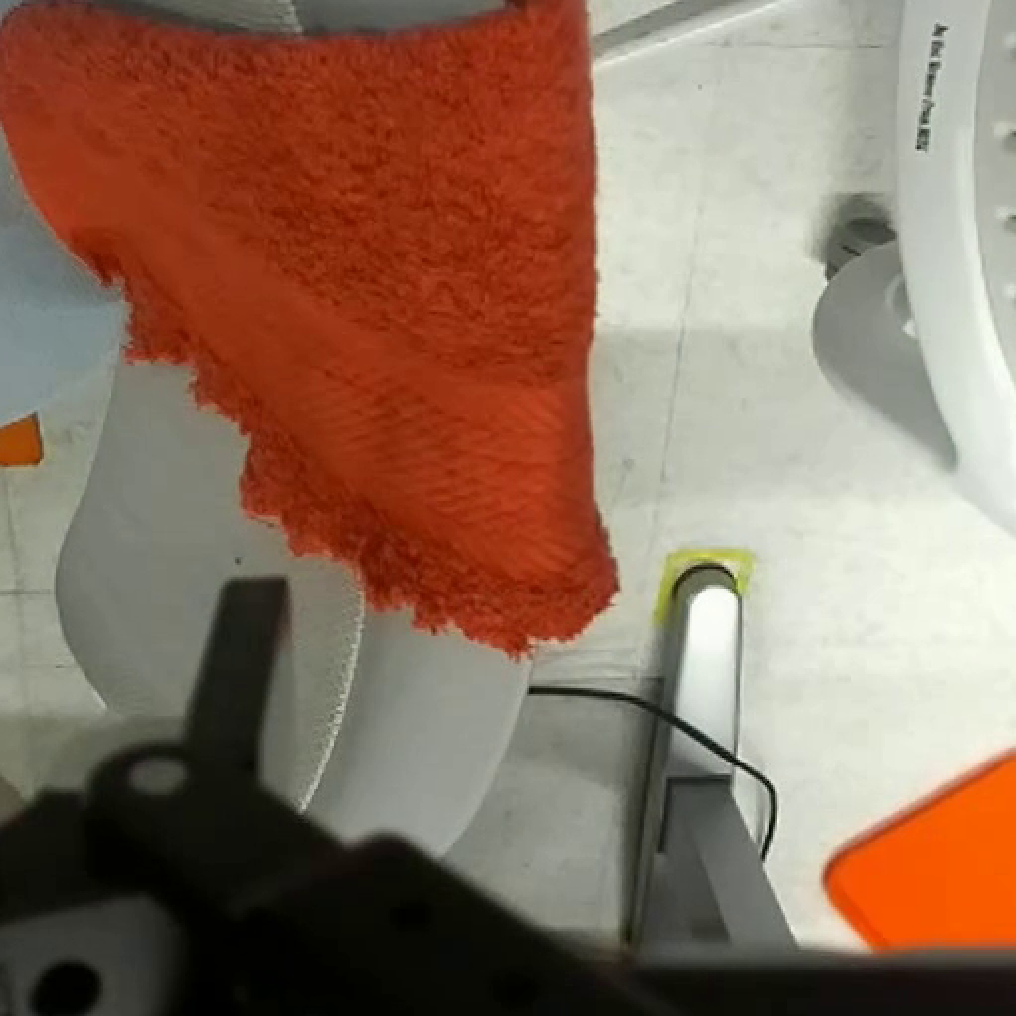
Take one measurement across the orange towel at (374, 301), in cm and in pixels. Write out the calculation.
True size ≈ 14.8 cm
Edge pixels: (286, 36), (489, 643)
Size in pixels = √((489 - 286)² + (643 - 36)²) = 640 px
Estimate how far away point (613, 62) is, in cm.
108.8
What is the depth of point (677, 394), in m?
1.35
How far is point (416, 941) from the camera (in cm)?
8.5
